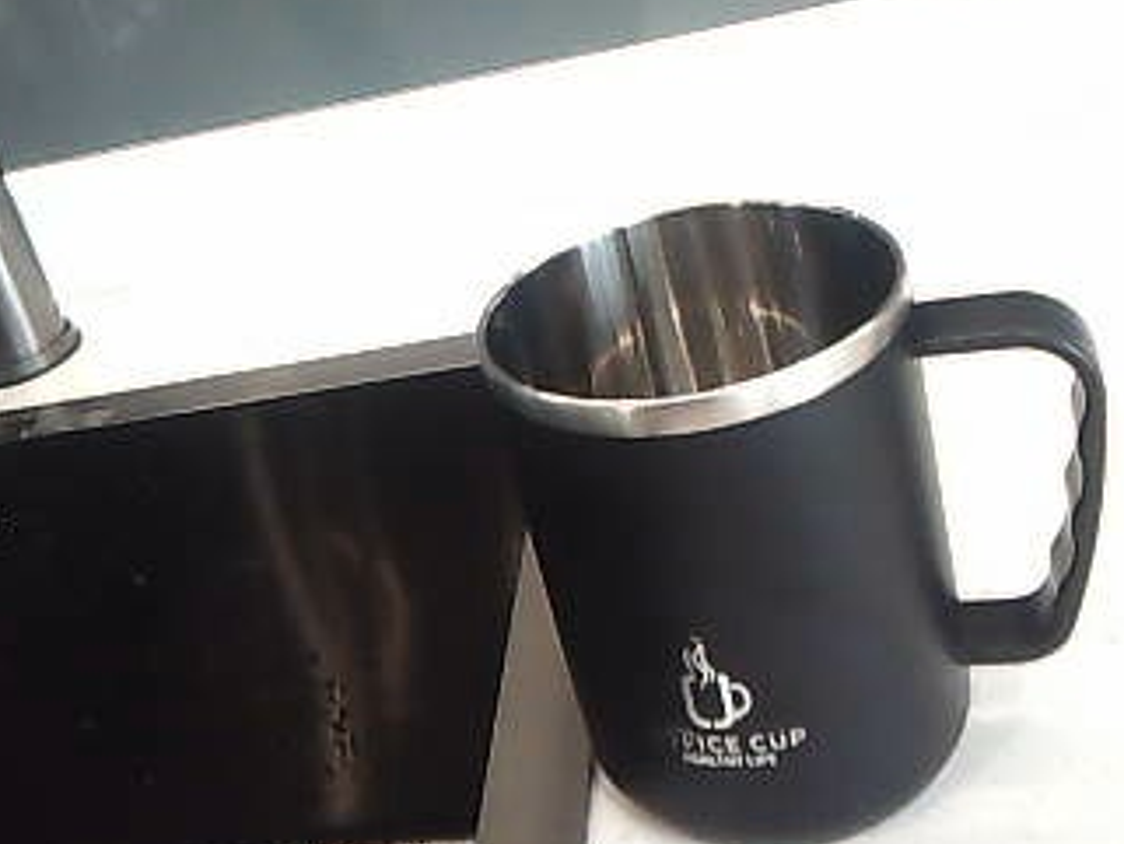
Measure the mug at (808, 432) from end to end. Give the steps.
Actual span ≈ 12.3 cm
Edges: (743, 203), (913, 795)
Span in pixels = √((913 − 743)² + (795 − 203)²) = 616 px
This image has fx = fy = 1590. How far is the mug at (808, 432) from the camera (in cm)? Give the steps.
Distance from the camera = focal length × actual span / span in pixels = 1590 × 12.3 / 616 = 31.7 cm
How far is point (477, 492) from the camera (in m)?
0.542
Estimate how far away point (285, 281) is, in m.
0.645
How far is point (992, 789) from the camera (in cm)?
32.2
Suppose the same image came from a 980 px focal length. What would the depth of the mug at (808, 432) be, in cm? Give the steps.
Distance from the camera = focal length × actual span / span in pixels = 980 × 12.3 / 616 = 19.6 cm
